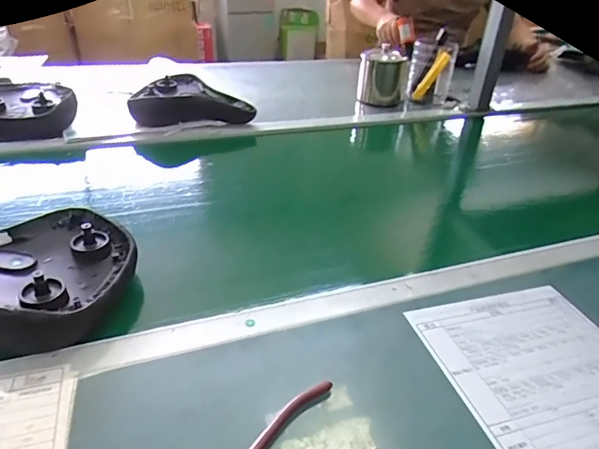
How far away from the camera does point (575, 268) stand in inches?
26.18

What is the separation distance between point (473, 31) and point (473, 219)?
0.960 meters

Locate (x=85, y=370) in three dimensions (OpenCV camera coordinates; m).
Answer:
(-0.198, 0.135, 0.431)

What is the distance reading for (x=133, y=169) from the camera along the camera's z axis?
143.1cm

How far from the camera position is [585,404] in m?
0.441

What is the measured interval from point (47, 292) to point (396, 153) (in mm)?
1037

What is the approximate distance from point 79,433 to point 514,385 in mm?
400

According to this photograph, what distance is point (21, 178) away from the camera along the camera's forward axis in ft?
4.354

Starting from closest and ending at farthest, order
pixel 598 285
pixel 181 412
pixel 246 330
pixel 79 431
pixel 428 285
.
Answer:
pixel 79 431, pixel 181 412, pixel 246 330, pixel 428 285, pixel 598 285

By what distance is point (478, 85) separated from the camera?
1.124m

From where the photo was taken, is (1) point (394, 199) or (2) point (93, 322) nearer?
(2) point (93, 322)

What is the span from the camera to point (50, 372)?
428 millimetres

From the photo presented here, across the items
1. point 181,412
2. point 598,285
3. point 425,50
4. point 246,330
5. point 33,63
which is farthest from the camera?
point 33,63

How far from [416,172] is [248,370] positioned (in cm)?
96.2

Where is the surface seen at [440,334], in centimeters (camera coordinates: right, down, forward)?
(15.3, 12.0, 50.5)

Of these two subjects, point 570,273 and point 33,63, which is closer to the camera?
point 570,273

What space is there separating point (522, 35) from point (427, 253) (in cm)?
121.0

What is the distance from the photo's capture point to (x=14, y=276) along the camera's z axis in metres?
0.487

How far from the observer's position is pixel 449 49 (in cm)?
112.8

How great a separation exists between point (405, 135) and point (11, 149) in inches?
35.96

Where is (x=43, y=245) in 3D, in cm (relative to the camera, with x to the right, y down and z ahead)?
(-28.9, 2.4, 52.5)

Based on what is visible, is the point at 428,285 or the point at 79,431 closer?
the point at 79,431

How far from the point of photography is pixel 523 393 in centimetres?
45.2
